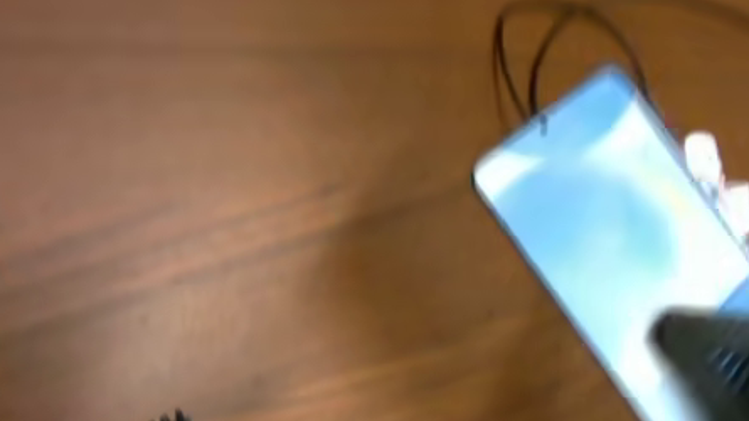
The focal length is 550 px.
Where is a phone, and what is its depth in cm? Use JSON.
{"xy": [626, 243], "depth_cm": 21.7}
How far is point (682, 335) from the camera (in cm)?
21.4
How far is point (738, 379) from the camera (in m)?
0.21
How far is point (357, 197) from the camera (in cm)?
35.8
